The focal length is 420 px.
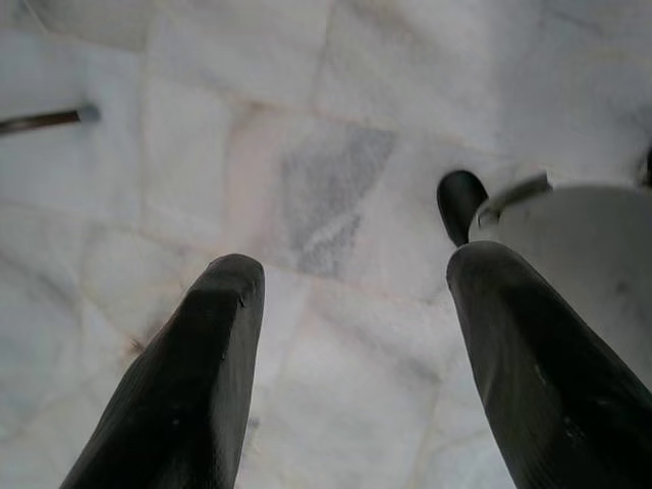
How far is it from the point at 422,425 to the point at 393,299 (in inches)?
9.29

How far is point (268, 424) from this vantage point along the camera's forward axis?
2.519ft

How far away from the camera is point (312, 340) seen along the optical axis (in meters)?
0.710

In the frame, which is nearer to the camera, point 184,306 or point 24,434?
point 184,306

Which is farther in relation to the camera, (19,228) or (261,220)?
(19,228)

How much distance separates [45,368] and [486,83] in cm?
98.0

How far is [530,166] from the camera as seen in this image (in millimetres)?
595

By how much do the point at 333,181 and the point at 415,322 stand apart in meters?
0.261

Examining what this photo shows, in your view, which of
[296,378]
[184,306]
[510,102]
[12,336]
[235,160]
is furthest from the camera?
[12,336]

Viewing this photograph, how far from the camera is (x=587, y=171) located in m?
0.586

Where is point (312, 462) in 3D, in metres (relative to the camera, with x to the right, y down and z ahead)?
(-0.033, 0.407, 0.772)

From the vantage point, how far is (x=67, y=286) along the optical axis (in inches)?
31.26

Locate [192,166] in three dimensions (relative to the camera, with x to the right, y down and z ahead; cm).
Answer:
(-22.3, -12.6, 67.0)

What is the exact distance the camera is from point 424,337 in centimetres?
67.6

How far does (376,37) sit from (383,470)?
0.724 metres

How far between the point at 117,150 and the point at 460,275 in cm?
72.4

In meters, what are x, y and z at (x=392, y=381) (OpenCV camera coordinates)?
(0.106, 0.233, 0.703)

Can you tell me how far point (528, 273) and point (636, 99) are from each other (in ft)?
2.088

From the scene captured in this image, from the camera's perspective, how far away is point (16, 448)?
0.909 metres

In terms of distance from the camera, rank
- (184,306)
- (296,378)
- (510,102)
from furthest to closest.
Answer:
1. (296,378)
2. (510,102)
3. (184,306)

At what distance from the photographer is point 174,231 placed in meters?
0.704

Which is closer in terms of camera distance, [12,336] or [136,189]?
[136,189]

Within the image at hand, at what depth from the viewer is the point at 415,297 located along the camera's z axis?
663mm
